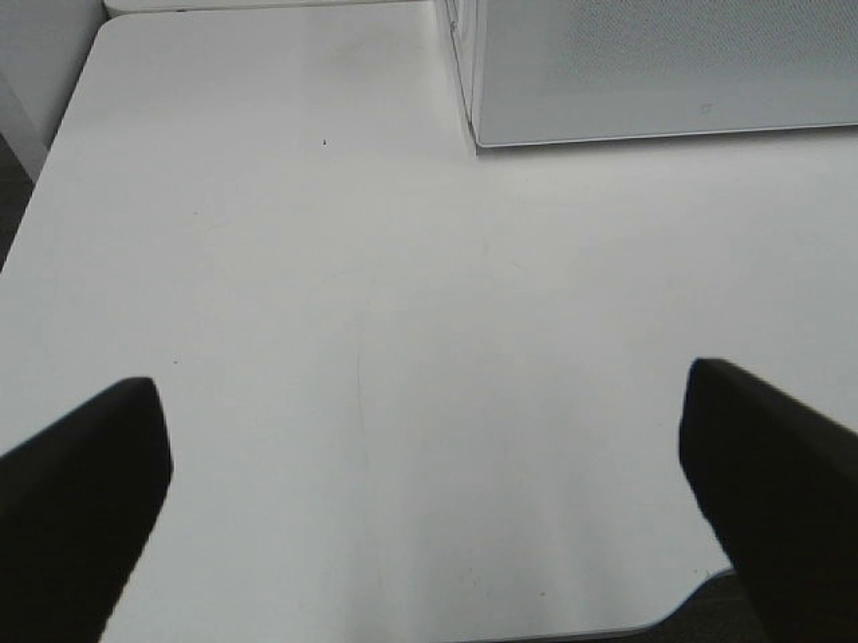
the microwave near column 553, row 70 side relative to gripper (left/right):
right
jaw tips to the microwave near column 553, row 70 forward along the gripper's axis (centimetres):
41.0
